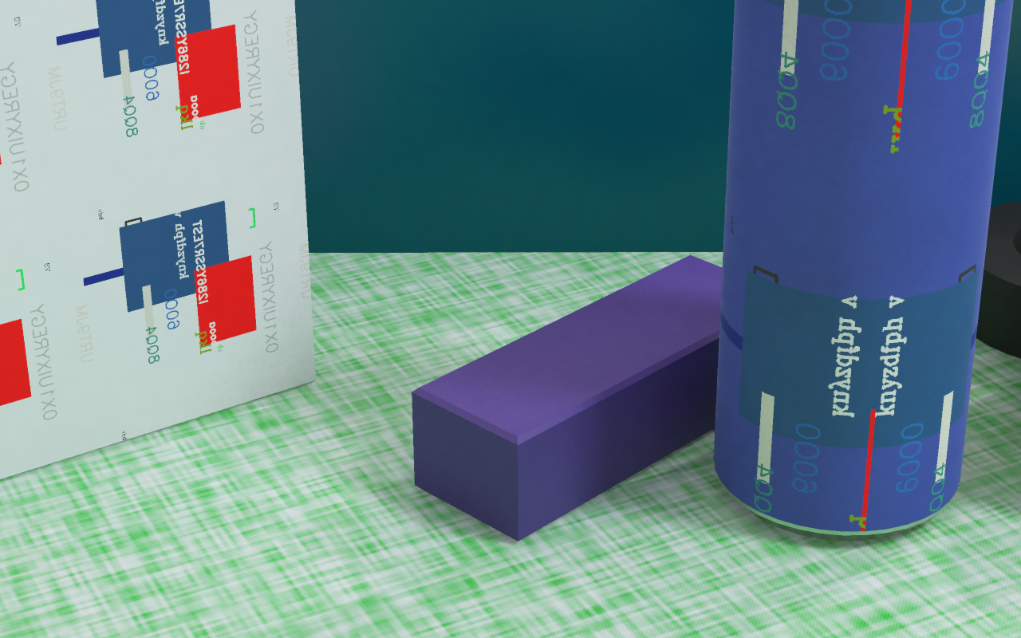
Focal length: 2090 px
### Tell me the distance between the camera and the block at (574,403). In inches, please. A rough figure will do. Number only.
17

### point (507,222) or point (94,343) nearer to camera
point (94,343)

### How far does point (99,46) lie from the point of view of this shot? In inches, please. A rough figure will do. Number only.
17

